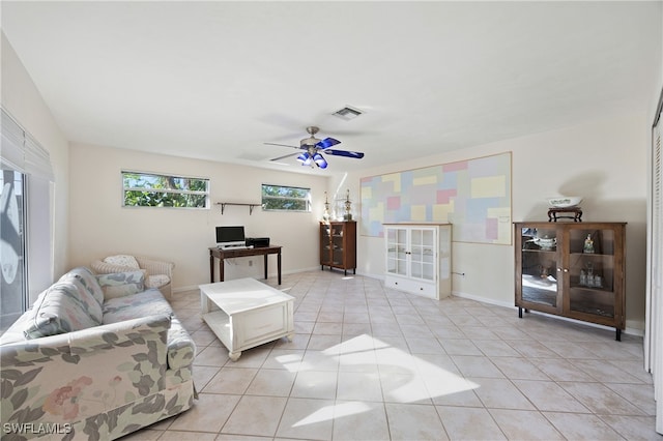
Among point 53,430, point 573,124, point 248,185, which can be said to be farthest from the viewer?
point 248,185

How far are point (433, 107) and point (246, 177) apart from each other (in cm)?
382

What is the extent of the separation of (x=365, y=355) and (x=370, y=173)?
3862 millimetres

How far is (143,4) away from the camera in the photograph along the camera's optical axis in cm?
131

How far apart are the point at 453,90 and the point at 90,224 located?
4.90 meters

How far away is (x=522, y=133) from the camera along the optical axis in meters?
3.32

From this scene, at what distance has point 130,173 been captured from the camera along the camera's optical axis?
4.07 m

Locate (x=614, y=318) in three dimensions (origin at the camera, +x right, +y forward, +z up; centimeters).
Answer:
(288, 261, -99)

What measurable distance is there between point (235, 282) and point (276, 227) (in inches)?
94.7

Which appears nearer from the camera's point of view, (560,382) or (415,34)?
(415,34)

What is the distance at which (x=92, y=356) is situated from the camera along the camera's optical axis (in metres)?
1.38

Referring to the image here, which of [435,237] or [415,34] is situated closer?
[415,34]

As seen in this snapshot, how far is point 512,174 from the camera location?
11.7ft

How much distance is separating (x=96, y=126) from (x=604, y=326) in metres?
6.23

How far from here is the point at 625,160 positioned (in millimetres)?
2781

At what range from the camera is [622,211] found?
9.18ft

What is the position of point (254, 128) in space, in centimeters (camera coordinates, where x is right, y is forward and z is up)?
(-92, 307, 110)

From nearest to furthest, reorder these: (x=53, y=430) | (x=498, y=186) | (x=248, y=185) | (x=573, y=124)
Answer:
(x=53, y=430), (x=573, y=124), (x=498, y=186), (x=248, y=185)

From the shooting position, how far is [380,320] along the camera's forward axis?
10.5ft

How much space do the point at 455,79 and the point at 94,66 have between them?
8.77ft

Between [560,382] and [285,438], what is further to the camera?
[560,382]

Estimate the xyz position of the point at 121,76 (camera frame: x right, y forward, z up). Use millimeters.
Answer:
(-1600, 1961, 1102)

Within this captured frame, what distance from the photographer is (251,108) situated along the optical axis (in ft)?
8.25
